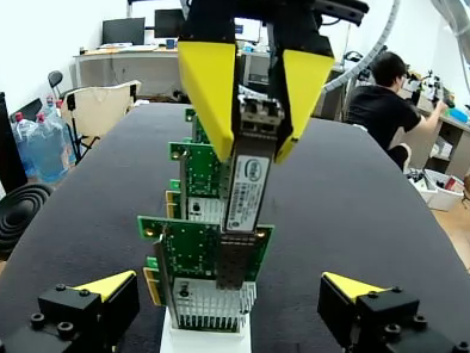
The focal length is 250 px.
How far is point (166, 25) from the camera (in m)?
2.328
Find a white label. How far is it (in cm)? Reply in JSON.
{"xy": [252, 169], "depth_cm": 9.2}
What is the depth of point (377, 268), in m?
0.273
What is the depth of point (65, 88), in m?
2.187
